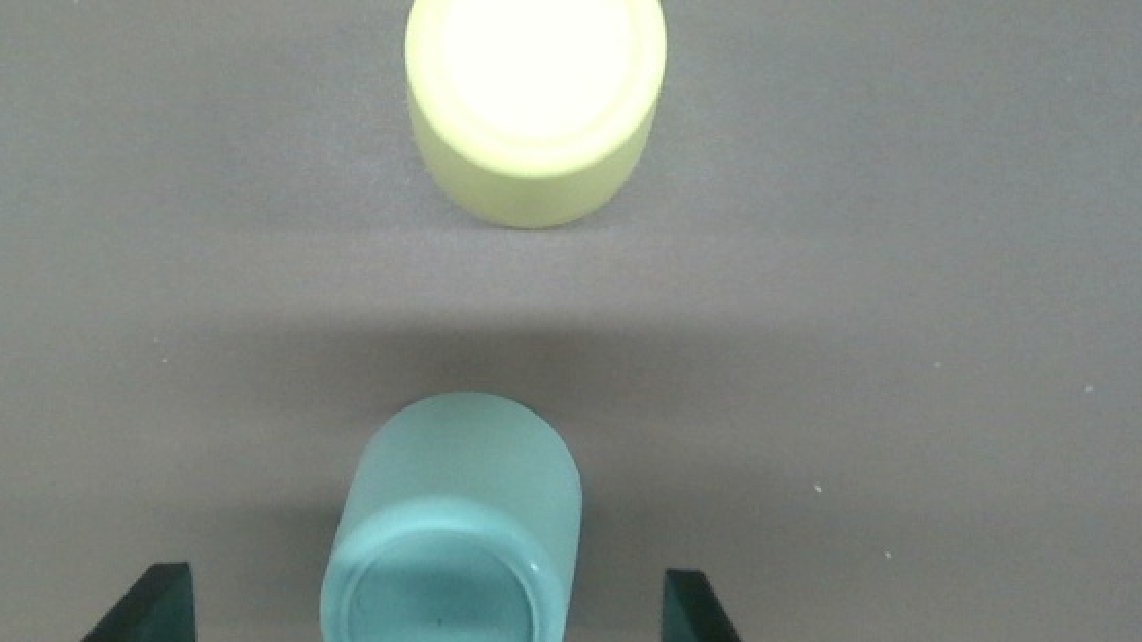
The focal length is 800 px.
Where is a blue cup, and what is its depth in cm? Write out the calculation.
Pixel: (445, 603)
Edges: (336, 538), (570, 585)
Size in the image = √((570 − 336)² + (585 − 538)²) = 239 px
Actual size ≈ 5.5 cm
Depth = focal length × actual size ÷ size in the image = 800 × 5.5 ÷ 239 = 18.4 cm
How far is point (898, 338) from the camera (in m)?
0.252
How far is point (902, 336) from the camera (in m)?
0.252
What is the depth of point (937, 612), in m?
0.258
